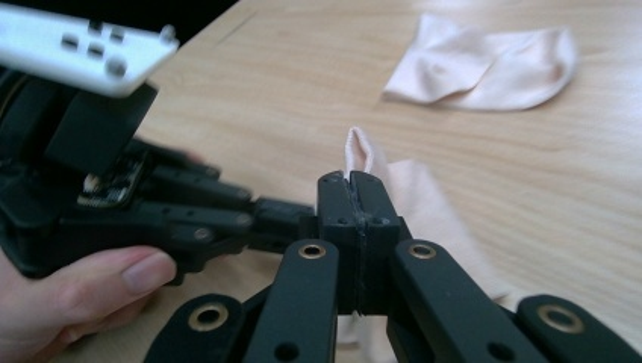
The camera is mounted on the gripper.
A ruler laid along the cream-coloured cloth near 468,68 would read about 109mm.
The cream-coloured cloth near 468,68 sits 229mm from the camera.
